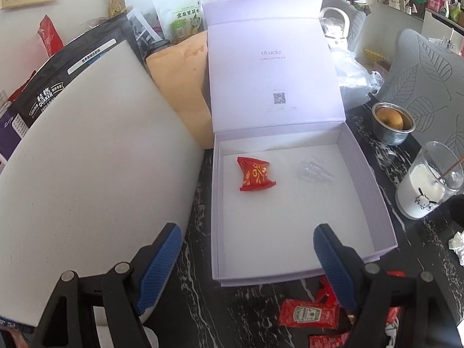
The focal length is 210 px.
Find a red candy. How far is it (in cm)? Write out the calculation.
Position in the image: (255, 174)
Edges: (254, 158), (258, 190)
Size in pixels = √((258 - 254)² + (190 - 158)²) = 32 px
Real size ≈ 5.1 cm
Depth = focal length · real size / size in pixels = 210 · 5.1 / 32 = 33.5 cm
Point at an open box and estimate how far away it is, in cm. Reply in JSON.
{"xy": [364, 166], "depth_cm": 27.7}
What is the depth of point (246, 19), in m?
0.332
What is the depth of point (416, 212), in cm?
23.9
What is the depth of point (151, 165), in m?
0.246
